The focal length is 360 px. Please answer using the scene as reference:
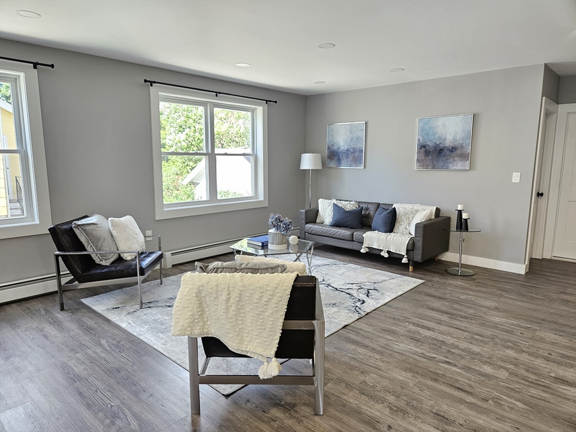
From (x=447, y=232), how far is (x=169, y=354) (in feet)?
13.1

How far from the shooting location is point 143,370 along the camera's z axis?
2.46 m

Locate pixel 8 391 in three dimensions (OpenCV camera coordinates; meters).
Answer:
(-1.72, 1.08, 2.24)

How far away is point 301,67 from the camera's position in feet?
14.5

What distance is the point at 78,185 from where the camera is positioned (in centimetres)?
400

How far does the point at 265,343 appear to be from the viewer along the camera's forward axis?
6.13 feet

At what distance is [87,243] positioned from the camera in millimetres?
3475

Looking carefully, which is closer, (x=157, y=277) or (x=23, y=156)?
(x=23, y=156)

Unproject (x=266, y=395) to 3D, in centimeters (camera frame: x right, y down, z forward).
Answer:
(-13, 108, 219)

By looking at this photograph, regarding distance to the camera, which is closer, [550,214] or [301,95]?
[550,214]

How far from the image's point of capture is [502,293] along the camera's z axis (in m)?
3.91

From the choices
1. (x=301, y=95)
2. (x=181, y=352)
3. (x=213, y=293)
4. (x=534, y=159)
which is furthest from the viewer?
(x=301, y=95)

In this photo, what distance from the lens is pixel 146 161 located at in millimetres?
4555

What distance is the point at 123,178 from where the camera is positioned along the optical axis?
436 centimetres

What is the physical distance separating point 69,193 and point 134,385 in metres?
2.54

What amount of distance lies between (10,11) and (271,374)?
3221 mm

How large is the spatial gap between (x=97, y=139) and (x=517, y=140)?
197 inches

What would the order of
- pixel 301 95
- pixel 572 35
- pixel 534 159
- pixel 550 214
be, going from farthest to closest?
pixel 301 95
pixel 550 214
pixel 534 159
pixel 572 35

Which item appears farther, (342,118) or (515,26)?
(342,118)

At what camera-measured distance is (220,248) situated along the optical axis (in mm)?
5434

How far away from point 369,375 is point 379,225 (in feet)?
9.53

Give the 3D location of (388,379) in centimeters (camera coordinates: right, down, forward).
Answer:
(65, 106, 236)

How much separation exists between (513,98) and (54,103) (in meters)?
5.24
